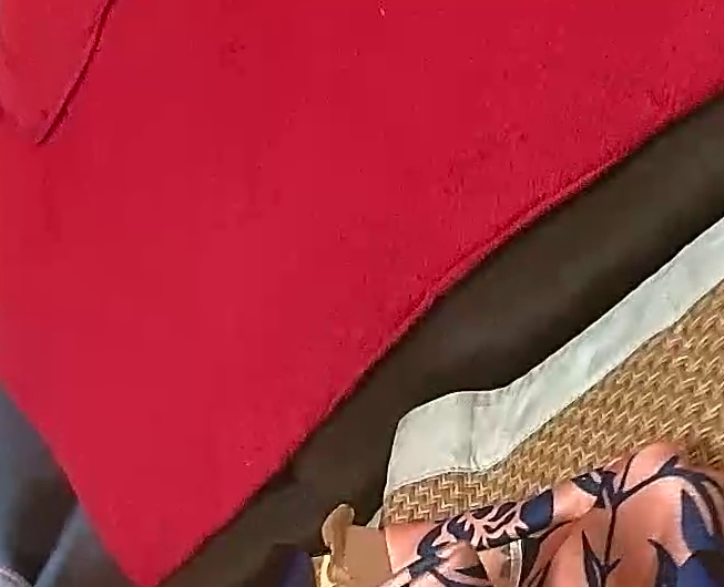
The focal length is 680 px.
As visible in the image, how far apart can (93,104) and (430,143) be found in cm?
27.8

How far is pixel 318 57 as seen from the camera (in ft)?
1.23

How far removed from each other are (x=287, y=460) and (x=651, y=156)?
307 millimetres

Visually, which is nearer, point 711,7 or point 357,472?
point 711,7

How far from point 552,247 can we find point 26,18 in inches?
18.87

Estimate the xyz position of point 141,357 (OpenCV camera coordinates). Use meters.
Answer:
(-0.169, 0.045, 0.501)

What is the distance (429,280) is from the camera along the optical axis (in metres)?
0.37

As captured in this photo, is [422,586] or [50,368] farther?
[50,368]

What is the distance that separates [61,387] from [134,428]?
96mm

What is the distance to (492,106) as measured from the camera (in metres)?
0.33

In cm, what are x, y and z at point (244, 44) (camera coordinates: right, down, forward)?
(-7.6, -15.2, 39.8)

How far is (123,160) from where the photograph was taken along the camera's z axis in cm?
47.1

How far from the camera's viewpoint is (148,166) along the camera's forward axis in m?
0.46

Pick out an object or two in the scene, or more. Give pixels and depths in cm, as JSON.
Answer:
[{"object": "red cushion", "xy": [476, 14], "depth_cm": 32.4}]

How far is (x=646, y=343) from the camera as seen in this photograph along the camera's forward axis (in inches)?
9.52

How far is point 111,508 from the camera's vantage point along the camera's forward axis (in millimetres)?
562

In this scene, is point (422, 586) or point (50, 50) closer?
point (422, 586)

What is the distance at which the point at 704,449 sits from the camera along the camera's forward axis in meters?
0.19
